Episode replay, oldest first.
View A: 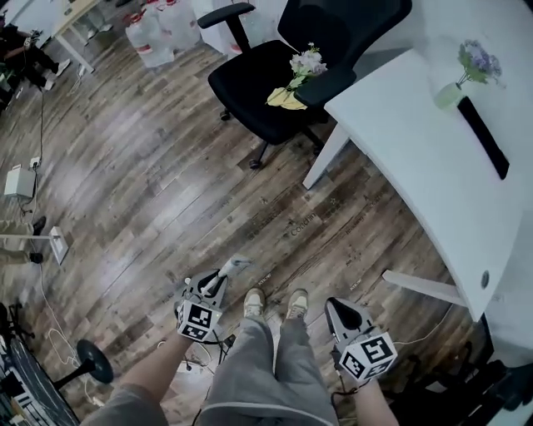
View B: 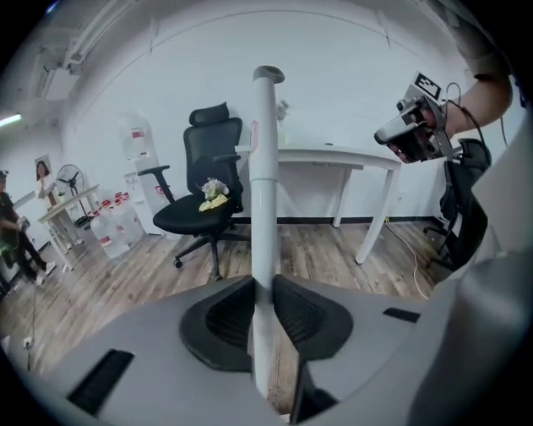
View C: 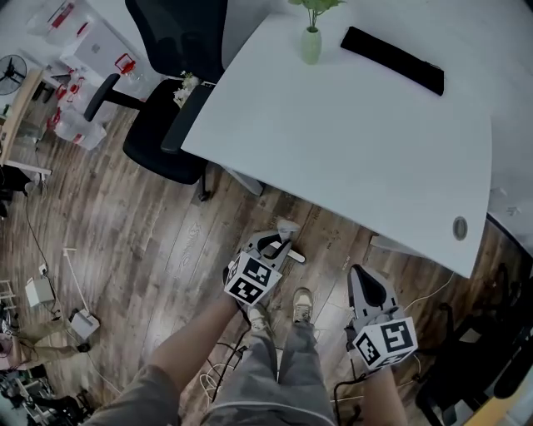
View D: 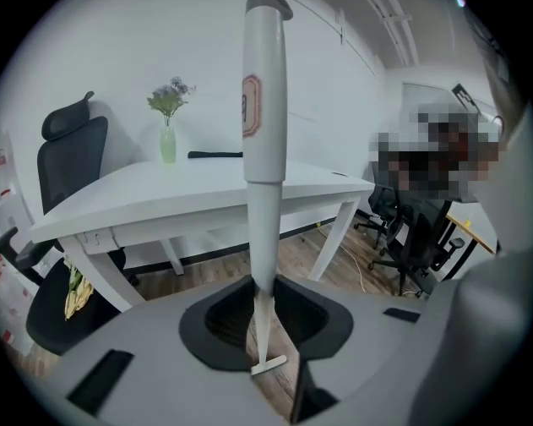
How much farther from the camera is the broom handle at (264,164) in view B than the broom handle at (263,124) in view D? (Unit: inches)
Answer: 1.6 inches
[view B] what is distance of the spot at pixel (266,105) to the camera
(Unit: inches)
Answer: About 3.9 inches
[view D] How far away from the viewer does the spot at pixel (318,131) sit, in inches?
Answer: About 35.2 inches
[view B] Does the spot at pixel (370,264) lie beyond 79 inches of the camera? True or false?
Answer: False
